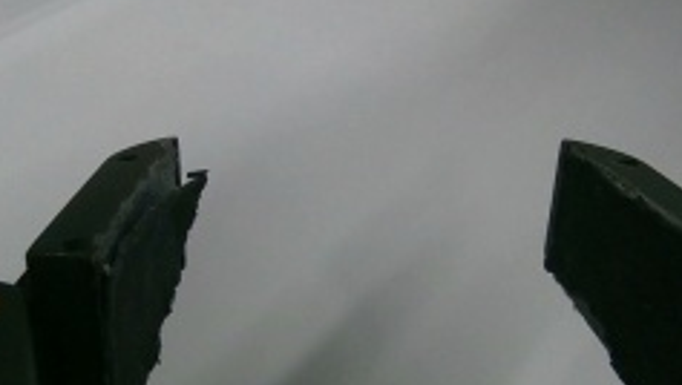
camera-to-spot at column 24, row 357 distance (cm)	6.0
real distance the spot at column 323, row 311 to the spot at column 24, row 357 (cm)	11.0
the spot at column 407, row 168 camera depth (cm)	19.3
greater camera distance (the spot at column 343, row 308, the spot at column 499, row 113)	spot at column 499, row 113
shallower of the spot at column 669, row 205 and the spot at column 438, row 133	spot at column 669, row 205
